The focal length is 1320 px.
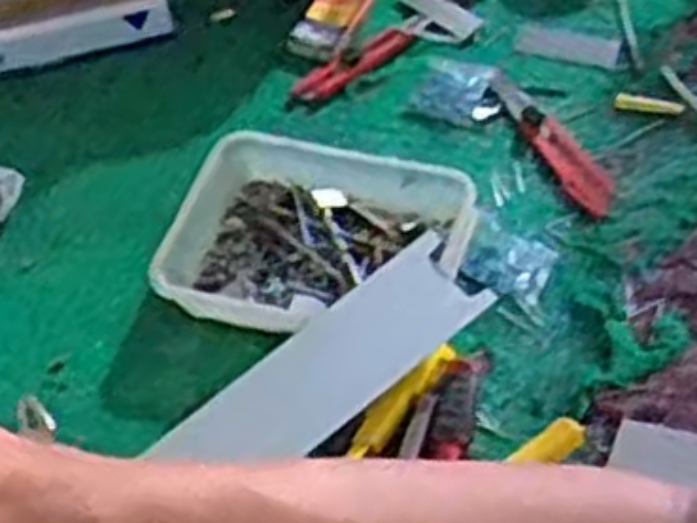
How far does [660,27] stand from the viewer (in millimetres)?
1224

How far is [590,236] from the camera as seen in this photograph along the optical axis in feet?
3.497

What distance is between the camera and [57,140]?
50.41 inches

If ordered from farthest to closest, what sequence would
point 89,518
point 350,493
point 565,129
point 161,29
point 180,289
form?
point 161,29 → point 565,129 → point 180,289 → point 350,493 → point 89,518

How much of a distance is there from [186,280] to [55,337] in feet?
0.362

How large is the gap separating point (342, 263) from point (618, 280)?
219mm

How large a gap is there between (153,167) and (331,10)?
226mm

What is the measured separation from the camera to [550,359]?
997mm

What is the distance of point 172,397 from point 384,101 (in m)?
0.347

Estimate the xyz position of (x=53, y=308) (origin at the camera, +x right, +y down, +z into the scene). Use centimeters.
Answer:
(-23.6, 3.8, 107.4)

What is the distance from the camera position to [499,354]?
0.999 meters

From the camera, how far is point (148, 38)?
1.284 meters

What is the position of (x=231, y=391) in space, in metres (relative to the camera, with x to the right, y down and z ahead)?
(-0.085, 0.095, 0.973)

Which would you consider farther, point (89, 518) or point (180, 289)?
point (180, 289)

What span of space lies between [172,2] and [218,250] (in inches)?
12.23

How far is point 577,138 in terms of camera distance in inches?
44.90

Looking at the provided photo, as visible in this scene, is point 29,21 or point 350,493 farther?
point 29,21

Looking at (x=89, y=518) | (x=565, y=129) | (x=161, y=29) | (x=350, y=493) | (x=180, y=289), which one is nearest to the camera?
(x=89, y=518)

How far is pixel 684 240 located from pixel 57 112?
0.602 metres

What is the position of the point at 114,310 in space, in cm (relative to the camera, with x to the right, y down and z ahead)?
(-18.7, 3.9, 107.3)

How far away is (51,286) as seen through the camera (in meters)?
1.090

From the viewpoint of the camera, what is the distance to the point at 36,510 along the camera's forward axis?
34.1 centimetres

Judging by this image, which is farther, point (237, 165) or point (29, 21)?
point (29, 21)
